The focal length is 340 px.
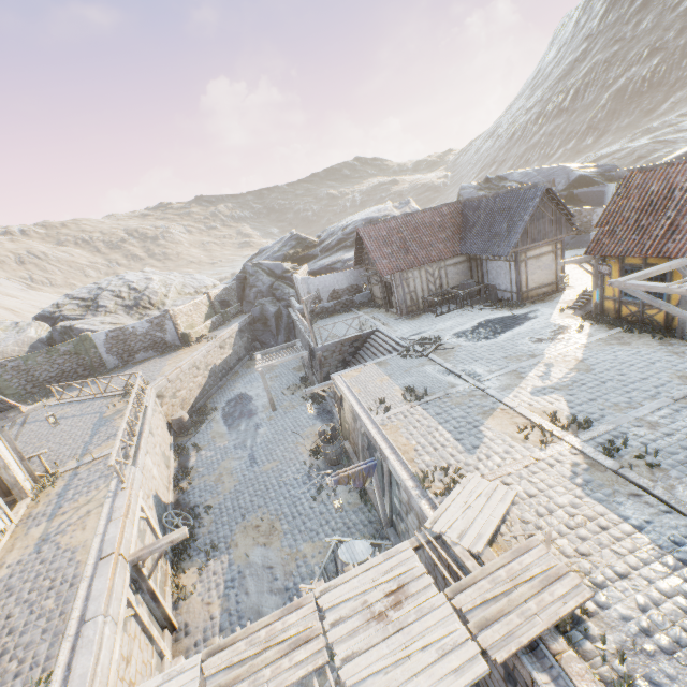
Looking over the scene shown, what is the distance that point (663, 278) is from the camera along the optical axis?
1239 cm

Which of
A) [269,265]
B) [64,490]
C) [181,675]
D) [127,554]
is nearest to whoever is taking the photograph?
[181,675]

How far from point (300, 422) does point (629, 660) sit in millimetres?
15919

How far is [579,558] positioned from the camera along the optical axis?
6258mm

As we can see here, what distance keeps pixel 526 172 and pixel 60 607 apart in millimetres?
43577

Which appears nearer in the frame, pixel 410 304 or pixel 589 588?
pixel 589 588

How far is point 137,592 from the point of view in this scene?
924 cm

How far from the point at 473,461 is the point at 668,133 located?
68.8 meters

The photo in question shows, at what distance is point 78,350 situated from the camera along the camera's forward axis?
2575 cm

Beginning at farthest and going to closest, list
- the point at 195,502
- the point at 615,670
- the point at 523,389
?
the point at 195,502, the point at 523,389, the point at 615,670

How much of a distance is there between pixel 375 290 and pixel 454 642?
22322 millimetres

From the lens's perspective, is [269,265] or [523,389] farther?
[269,265]

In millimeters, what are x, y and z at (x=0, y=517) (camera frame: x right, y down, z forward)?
(-10640, 5411, 10656)

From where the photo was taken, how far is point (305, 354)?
20594mm

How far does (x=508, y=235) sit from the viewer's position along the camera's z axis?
18281mm

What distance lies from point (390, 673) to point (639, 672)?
342 cm

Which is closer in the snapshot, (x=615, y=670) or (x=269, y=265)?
(x=615, y=670)

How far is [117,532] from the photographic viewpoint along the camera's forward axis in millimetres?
9477

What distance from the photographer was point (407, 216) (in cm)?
2316

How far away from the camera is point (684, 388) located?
9828mm

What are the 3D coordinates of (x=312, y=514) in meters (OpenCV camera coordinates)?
(-1.15, 6.45, 12.95)

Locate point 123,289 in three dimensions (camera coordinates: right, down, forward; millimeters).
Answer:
(-22367, -5523, 35000)

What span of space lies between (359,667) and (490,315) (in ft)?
55.7
